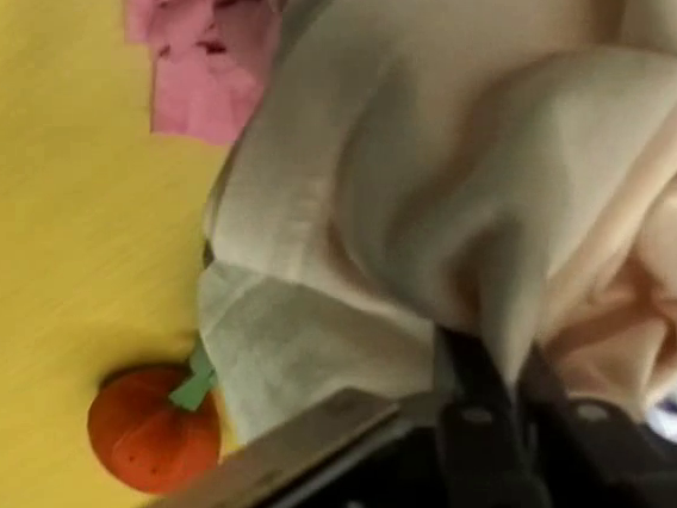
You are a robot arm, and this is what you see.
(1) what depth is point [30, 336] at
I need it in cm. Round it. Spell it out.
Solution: fifty-three centimetres
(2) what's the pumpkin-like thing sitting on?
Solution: the yellow surface
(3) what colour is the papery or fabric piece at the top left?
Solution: It's pink.
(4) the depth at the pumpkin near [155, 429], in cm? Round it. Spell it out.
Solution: fifty-one centimetres
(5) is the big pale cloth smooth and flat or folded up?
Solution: It's bunched up with lots of soft folds and creases.
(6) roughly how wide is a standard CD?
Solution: A standard CD is 12 cm across.
